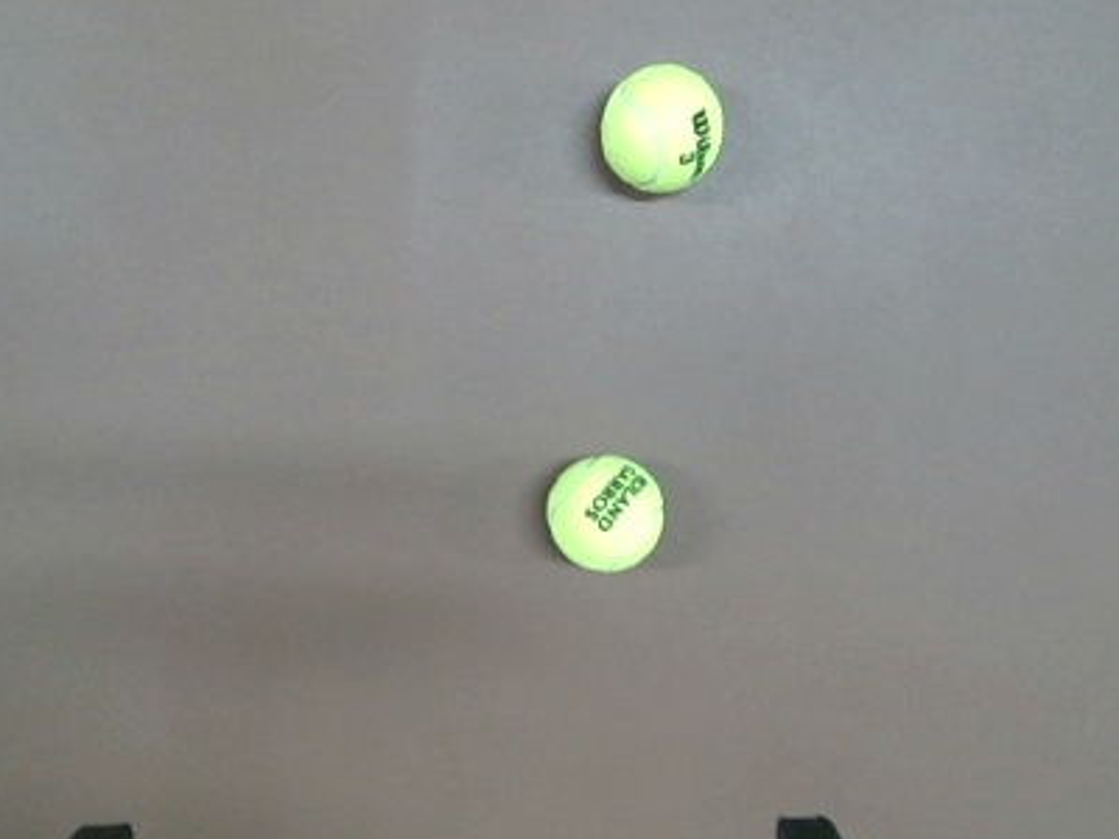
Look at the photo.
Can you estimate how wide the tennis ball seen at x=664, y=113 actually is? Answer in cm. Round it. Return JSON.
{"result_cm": 7}
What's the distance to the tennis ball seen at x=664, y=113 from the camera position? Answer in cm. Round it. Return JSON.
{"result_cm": 58}
